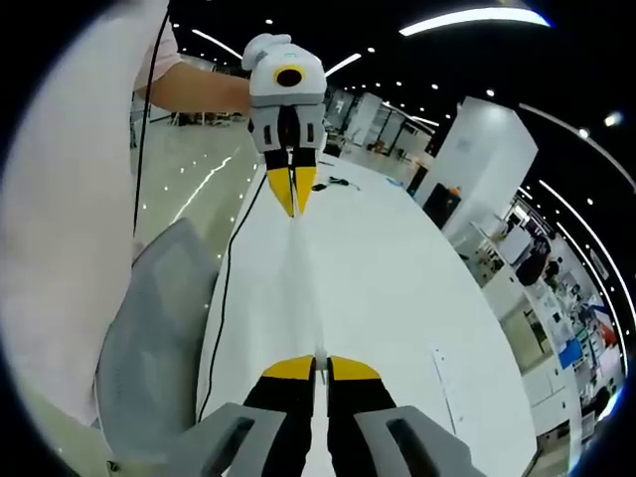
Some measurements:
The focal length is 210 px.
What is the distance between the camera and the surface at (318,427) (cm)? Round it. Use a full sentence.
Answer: Seen from the camera, the surface at (318,427) lies at a depth of 28cm.
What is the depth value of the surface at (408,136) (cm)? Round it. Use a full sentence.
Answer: The camera sees the surface at (408,136) at a depth of 527cm.
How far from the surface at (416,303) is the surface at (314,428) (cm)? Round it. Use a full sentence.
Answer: The estimated distance from the surface at (416,303) to the surface at (314,428) is 50cm.
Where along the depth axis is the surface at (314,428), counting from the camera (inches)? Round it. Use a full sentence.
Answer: The range from the camera to the surface at (314,428) is 11in.
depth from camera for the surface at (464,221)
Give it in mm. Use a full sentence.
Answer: The surface at (464,221) is at a depth of 2290mm.
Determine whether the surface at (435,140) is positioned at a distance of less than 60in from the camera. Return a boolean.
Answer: false
